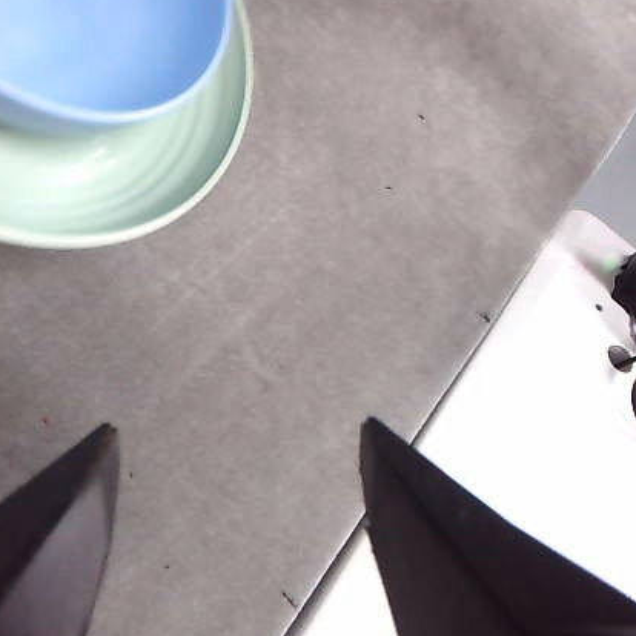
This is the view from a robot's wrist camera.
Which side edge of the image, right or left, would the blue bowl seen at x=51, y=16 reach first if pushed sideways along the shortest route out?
left
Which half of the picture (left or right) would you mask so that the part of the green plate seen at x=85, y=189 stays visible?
right
